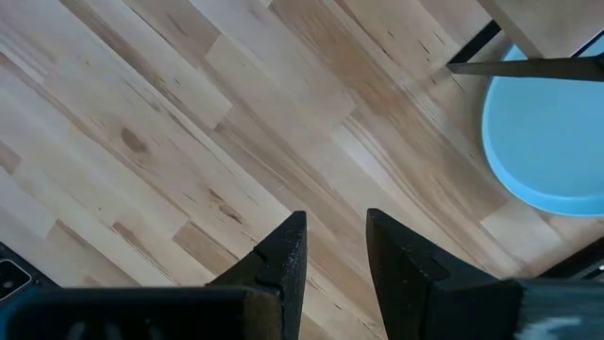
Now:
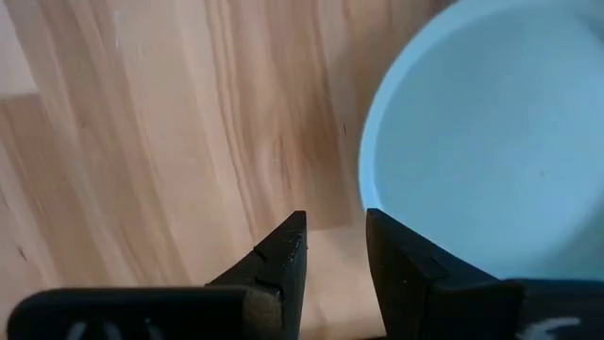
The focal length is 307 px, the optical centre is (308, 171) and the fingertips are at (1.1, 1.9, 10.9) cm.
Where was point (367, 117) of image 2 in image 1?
[483, 143]
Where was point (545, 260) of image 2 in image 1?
out of view
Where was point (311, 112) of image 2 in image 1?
[445, 157]
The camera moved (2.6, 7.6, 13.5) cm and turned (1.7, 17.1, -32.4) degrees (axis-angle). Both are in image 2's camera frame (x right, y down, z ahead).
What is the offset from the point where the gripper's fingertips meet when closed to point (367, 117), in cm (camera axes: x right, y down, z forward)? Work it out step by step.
In image 1: (483, 143)
Lens distortion: small
Without the rotation = (483, 143) rotated by (-1.7, -17.1, 32.4) degrees = (368, 218)
Disparity in y = 218 - 117 = 101 px
Pixels from centre = 218 - 171 = 47 px
Depth = (focal length * move down - pixels from centre * move ahead) / disparity = (307 * 7.6 - 47 * 13.5) / 101 = (2333.2 - 634.5) / 101 = 1698.7 / 101 = 16.8 cm
Right of the camera = (x - centre x) * depth / focal length = (367 - 308) * 16.8 / 307 = 3.2 cm
Down from the camera = (y - centre y) * depth / focal length = (117 - 171) * 16.8 / 307 = -3.0 cm
From the fingertips = (right, down, depth) - fingertips = (3.2, -3.0, 16.8) - (1.1, 1.9, 10.9) = (2.1, -4.9, 5.9) cm
Between the fingers? no
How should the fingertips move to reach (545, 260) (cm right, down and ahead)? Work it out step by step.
In image 1: out of view, so can't triangulate
Depth: about 19.4 cm
Right of the camera: about 15.2 cm
Down from the camera: about 5.7 cm
From the fingertips = (right, down, depth) - fingertips = (15.2, 5.7, 19.4) - (1.1, 1.9, 10.9) = (14.1, 3.8, 8.5) cm
Between the fingers? no
